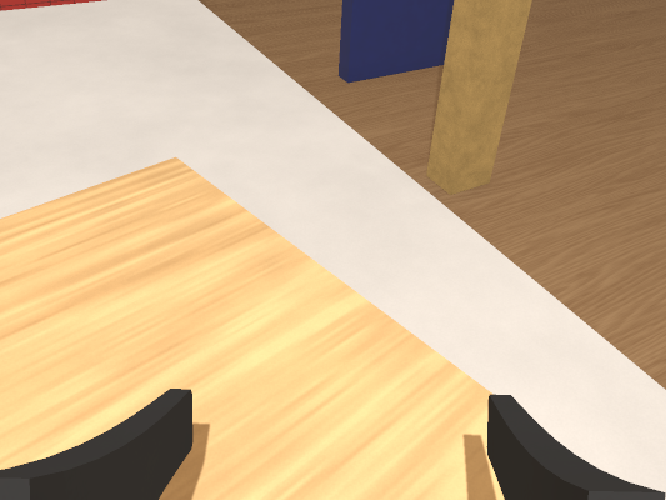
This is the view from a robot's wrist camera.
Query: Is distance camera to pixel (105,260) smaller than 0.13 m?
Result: no
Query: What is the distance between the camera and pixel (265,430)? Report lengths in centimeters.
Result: 20.3 cm
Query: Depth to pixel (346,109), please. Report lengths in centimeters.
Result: 248.5 cm
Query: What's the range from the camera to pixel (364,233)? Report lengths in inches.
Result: 11.4 in
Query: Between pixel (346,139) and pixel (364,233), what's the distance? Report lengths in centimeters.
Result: 8.8 cm
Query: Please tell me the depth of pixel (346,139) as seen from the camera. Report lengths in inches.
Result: 14.1 in
